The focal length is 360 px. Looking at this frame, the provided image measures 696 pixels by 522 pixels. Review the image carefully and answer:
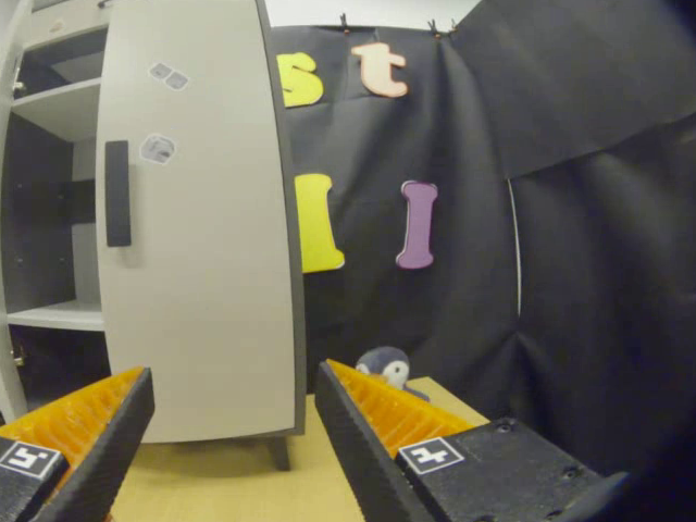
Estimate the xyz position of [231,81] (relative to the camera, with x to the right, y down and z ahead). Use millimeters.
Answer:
(-152, -299, 425)

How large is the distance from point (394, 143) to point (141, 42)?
782mm

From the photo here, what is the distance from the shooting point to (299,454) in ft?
1.99

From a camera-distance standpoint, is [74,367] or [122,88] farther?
[74,367]

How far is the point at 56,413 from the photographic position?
0.08m

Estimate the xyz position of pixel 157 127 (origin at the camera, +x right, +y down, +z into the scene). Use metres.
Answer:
(-0.256, -0.215, 0.400)

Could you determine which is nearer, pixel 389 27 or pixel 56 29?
pixel 56 29

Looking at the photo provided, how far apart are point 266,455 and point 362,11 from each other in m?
1.61

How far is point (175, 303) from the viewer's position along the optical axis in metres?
0.42

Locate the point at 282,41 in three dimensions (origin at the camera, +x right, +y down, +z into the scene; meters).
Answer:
(-0.155, -0.831, 0.950)

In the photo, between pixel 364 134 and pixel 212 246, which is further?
pixel 364 134

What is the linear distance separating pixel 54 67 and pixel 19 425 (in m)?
0.84

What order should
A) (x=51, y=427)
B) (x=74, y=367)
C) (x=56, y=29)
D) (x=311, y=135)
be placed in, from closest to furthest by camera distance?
(x=51, y=427), (x=56, y=29), (x=74, y=367), (x=311, y=135)

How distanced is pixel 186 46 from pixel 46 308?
629 millimetres

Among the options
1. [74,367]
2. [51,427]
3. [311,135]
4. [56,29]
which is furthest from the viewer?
[311,135]

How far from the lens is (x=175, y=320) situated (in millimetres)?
418

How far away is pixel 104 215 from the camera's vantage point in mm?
372

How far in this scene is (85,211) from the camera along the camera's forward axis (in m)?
0.64

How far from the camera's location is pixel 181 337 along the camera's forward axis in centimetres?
42.1

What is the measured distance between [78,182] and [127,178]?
432mm

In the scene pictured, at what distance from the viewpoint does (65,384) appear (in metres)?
0.53

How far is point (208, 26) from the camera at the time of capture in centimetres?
41.7

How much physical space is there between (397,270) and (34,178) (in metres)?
0.97
